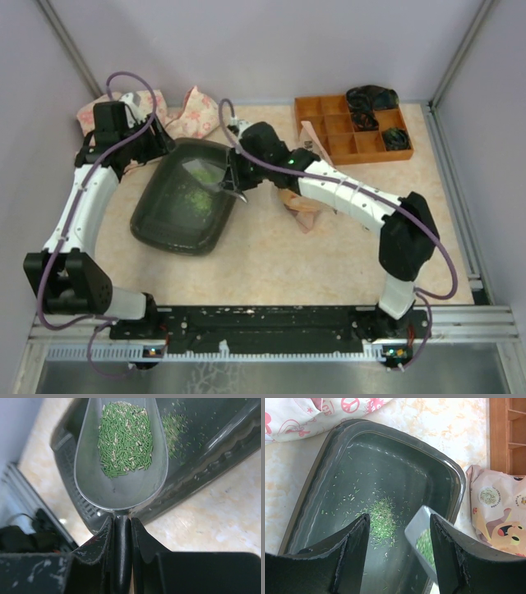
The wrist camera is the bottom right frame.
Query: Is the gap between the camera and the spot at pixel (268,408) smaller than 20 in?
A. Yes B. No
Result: A
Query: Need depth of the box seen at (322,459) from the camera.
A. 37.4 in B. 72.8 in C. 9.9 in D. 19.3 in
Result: C
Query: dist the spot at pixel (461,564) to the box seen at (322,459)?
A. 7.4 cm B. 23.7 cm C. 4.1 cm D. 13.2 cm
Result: B
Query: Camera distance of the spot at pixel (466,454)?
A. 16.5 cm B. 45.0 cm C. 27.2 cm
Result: B
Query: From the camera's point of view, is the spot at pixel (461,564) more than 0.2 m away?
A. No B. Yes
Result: A
